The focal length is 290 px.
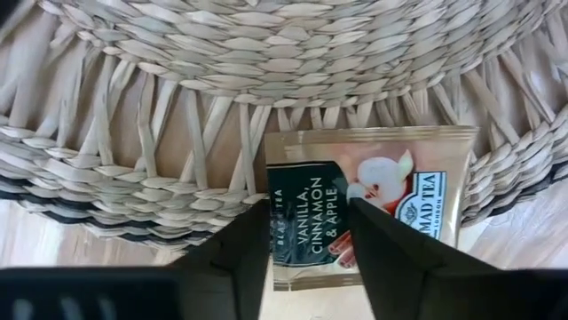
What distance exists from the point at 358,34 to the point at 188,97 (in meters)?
0.061

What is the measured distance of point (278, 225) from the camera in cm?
10.8

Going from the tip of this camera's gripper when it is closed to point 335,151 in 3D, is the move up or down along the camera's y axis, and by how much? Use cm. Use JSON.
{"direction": "up", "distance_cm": 2.3}

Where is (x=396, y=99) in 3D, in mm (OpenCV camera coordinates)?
(41, -24, 106)

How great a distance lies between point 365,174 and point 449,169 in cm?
3.3

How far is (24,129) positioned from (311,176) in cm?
9.8

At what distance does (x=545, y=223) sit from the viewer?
0.136 metres

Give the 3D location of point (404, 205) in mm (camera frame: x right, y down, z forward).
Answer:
(45, 16, 109)

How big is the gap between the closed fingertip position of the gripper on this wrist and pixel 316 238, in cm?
1.0

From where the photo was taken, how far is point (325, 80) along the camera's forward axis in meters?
0.100

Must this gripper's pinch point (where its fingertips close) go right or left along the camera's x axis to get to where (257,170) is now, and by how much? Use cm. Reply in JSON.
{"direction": "left", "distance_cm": 2.1}

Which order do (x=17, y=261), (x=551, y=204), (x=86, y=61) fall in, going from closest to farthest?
1. (x=86, y=61)
2. (x=17, y=261)
3. (x=551, y=204)

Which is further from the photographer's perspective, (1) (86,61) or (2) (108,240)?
(2) (108,240)

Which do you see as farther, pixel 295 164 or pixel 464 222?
pixel 464 222

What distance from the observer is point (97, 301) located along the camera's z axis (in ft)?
0.118

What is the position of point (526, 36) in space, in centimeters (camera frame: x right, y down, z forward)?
(8.7, -4.6, 10.3)

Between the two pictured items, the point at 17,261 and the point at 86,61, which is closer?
the point at 86,61

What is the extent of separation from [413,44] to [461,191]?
2.35 inches

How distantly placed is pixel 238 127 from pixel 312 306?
0.305ft

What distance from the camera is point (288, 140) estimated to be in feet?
0.340

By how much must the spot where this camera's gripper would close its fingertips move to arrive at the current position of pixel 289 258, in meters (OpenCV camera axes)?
(-0.009, 0.018, 0.002)

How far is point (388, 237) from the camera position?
0.242 ft

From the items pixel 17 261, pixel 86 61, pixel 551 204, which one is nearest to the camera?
pixel 86 61

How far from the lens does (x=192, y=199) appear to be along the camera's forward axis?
109 mm

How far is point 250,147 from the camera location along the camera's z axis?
4.15 inches

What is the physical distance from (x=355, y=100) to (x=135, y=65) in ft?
0.247

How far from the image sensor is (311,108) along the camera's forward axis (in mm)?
103
